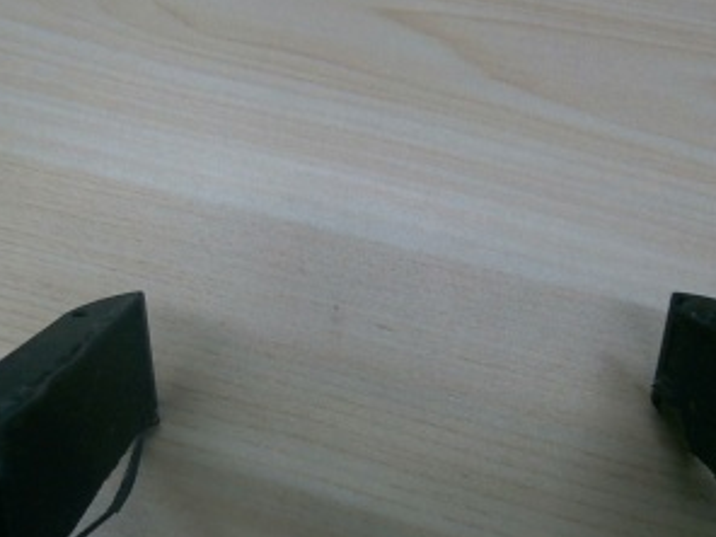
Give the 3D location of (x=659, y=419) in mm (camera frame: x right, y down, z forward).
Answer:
(55, 28, 95)

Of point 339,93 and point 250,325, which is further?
point 339,93

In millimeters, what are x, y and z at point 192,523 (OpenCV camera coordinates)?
(-28, 43, 88)

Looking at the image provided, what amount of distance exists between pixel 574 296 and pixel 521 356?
0.058ft

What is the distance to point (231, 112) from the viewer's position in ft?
0.417

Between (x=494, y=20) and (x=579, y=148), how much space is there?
45 mm

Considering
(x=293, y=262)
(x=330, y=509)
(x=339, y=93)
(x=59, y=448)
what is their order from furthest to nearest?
1. (x=339, y=93)
2. (x=293, y=262)
3. (x=330, y=509)
4. (x=59, y=448)

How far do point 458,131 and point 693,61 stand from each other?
6.6cm

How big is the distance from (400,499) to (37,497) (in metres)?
0.055

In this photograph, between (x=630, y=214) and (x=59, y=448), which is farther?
(x=630, y=214)

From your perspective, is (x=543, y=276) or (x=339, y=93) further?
(x=339, y=93)

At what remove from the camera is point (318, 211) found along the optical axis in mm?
115

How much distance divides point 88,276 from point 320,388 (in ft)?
0.176

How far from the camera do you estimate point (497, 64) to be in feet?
0.438

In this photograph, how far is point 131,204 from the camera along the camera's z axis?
0.116 meters

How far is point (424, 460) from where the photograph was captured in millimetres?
92

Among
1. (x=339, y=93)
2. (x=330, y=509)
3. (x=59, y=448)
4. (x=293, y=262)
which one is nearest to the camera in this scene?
(x=59, y=448)

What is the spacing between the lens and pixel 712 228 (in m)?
0.112

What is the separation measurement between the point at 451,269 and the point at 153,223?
0.064 metres

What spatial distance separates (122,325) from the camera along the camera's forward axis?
0.239 feet

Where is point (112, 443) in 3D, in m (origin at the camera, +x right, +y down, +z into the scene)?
(-0.033, 0.024, 0.071)

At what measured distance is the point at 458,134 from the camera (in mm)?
124

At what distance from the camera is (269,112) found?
0.127m
